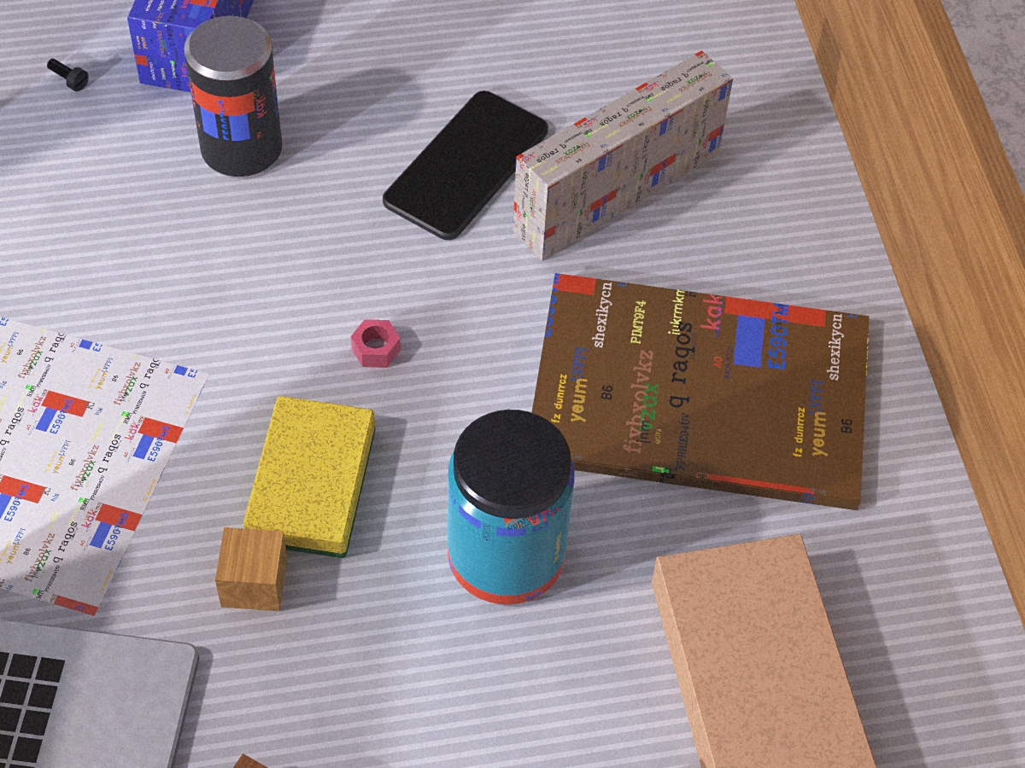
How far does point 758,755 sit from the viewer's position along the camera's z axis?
1.181 m

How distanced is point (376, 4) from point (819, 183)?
16.30 inches

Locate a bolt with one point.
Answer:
[72,76]

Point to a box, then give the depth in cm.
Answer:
(620, 154), 140.5 cm

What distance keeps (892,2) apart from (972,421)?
1.051 feet

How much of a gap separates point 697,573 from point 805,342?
0.769 feet

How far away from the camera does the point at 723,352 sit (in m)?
1.387

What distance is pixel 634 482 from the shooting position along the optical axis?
133.5 cm

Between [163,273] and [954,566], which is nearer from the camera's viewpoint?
[954,566]

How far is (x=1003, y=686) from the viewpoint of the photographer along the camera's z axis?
1256 mm

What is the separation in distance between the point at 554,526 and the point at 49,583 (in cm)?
35.9

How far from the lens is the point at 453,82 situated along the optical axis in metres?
1.545

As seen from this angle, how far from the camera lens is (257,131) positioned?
4.719 feet

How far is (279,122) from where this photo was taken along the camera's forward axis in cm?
147.1

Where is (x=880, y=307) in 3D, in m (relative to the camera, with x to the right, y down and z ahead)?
(0.286, -0.059, 1.430)

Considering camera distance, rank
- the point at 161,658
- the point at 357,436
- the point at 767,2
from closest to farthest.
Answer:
the point at 161,658 → the point at 357,436 → the point at 767,2

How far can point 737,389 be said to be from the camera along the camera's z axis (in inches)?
53.87

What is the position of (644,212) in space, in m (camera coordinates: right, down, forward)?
(0.106, -0.138, 1.475)

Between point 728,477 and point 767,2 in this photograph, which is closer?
point 728,477
